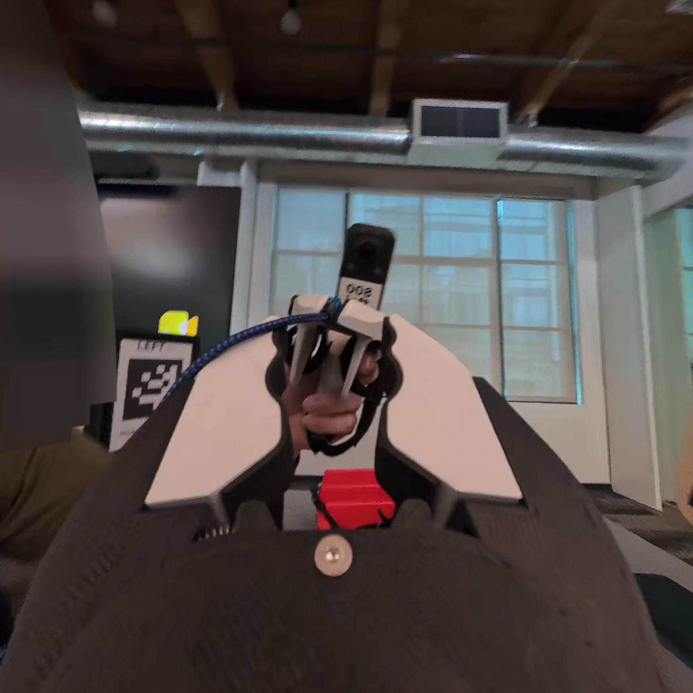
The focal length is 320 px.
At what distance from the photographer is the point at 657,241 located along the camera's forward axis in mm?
2878

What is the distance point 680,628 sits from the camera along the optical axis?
0.360 m

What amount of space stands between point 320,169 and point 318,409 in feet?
10.950

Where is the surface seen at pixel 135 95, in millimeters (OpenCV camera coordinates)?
(-1860, -2216, 2650)

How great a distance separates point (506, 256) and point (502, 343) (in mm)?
875

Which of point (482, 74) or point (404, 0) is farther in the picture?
point (482, 74)

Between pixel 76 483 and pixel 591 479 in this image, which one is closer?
pixel 76 483

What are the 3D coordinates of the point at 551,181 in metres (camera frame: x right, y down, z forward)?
(2.053, -1.665, 3.177)

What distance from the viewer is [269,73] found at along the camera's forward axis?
2530 millimetres

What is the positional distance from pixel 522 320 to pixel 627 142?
1554 millimetres

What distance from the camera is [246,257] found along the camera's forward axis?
2.770m

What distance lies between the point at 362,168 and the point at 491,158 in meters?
1.189

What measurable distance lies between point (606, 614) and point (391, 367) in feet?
0.216

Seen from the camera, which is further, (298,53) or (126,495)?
(298,53)

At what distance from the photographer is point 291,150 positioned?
240.5 cm

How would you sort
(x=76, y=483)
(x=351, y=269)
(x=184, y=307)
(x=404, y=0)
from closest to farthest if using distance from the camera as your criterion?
(x=351, y=269) < (x=76, y=483) < (x=184, y=307) < (x=404, y=0)

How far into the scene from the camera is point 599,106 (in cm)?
285.2

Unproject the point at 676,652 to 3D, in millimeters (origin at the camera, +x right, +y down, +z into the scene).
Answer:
(323, 299, 331)

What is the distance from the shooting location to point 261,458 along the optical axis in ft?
0.229

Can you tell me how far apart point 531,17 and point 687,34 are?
3.838 feet

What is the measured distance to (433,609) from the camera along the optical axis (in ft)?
0.152

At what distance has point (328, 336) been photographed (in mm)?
247

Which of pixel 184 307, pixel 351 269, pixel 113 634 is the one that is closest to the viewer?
pixel 113 634
